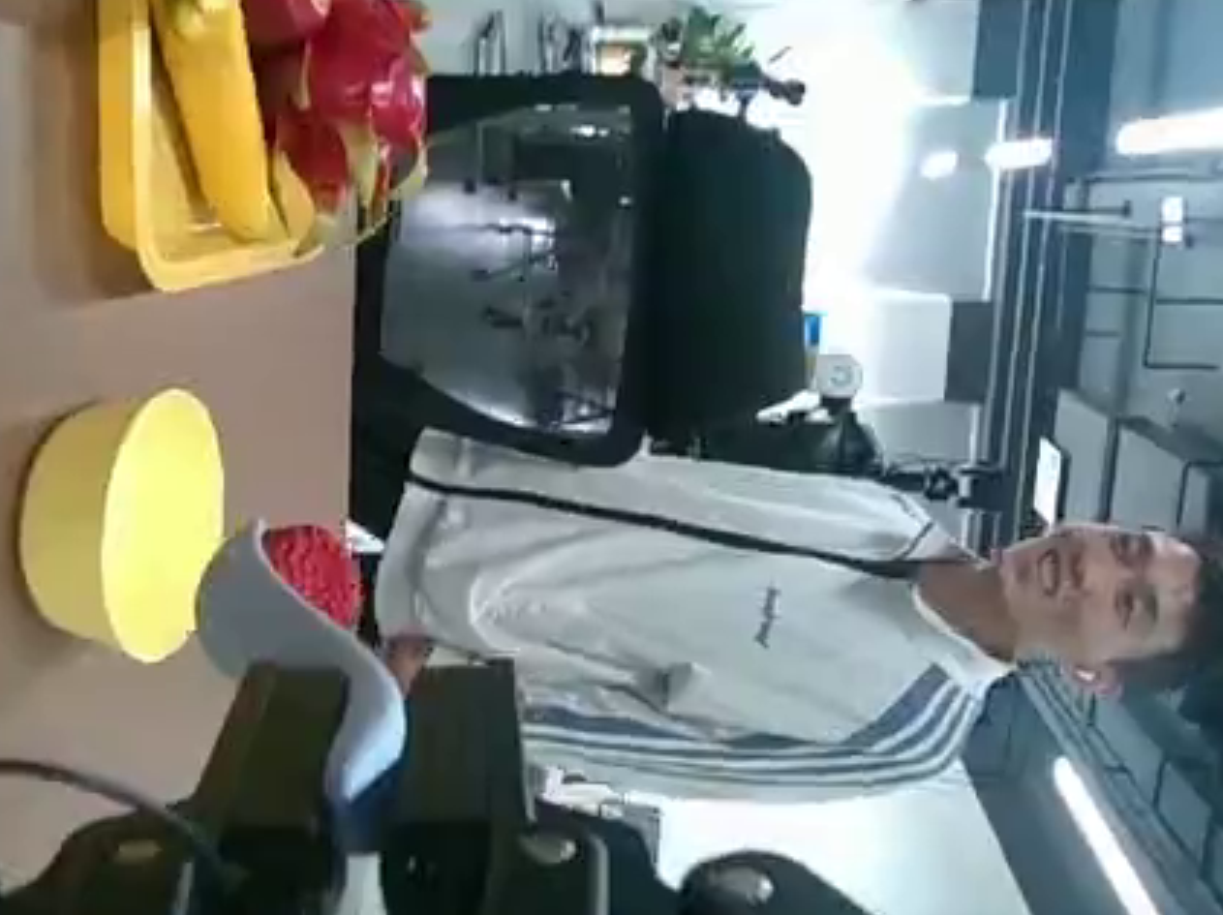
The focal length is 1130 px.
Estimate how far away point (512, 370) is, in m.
1.437
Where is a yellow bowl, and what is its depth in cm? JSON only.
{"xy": [106, 556], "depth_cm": 44.4}
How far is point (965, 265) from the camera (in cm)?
616.6
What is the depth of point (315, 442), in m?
0.824
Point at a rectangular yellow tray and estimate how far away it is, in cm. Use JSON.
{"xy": [137, 126], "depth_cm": 48.3}
